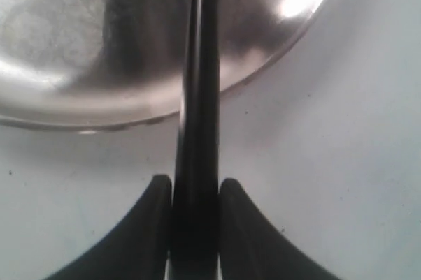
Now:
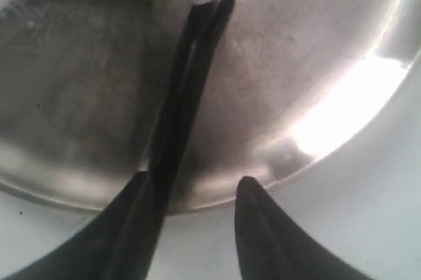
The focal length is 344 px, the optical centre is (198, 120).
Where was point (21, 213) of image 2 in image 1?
[12, 172]
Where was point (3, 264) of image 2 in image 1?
out of view
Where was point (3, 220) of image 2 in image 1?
out of view
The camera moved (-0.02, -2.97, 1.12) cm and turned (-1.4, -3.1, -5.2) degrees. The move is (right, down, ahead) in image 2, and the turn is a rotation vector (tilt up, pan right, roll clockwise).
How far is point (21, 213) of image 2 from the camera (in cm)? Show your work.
Match in image 1: (12, 172)
Lens distortion: small
With the camera's turn undone = (12, 172) rotated by (1.4, 3.1, 5.2) degrees = (32, 146)
Disparity in y = 146 - 213 = -67 px
Pixels from centre = 146 - 120 = 26 px
Depth = (focal length · move down - pixels from centre · move ahead) / disparity = (344 · (-2.97) - 26 · 1.12) / (-67) = (-1021.68 - 29.12) / (-67) = -1050.8 / (-67) = 15.7 cm
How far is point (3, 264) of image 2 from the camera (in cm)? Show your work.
Match in image 1: out of view, so can't triangulate
Estimated depth ≈ 16.2 cm
